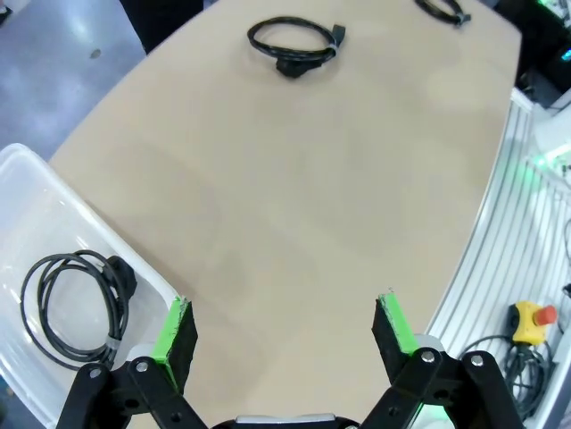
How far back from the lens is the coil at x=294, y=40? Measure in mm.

506 mm

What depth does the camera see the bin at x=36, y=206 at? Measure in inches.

15.0 in

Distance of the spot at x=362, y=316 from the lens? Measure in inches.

15.2 in

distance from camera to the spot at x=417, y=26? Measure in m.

0.553 m

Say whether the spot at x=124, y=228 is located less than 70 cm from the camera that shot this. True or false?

True

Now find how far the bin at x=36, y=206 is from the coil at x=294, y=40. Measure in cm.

50.1 cm

